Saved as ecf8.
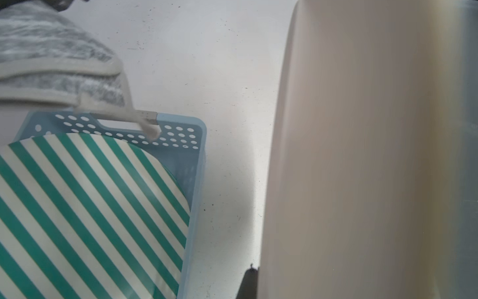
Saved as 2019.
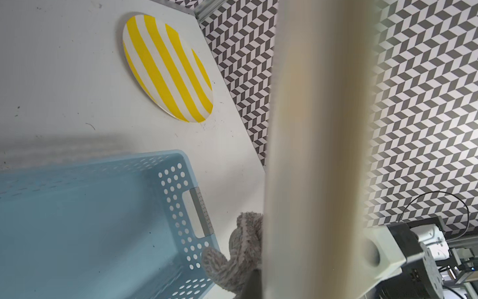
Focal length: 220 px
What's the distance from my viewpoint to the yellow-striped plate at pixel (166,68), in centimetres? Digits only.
56.8
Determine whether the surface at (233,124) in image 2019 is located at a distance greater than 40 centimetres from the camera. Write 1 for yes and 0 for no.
1
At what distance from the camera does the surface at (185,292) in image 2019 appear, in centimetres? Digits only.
35.4
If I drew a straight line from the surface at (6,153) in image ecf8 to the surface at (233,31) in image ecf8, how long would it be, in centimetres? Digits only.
39.0
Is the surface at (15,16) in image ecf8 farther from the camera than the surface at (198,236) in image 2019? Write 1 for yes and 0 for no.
0
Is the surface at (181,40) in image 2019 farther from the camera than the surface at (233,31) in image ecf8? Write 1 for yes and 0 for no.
1
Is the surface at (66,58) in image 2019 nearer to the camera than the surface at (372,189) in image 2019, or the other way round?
surface at (66,58) in image 2019
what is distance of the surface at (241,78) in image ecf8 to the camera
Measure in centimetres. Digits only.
41.5
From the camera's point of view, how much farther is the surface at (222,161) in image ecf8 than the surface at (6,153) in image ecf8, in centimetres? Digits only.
11.2
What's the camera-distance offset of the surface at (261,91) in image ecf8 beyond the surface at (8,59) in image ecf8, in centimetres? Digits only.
28.6
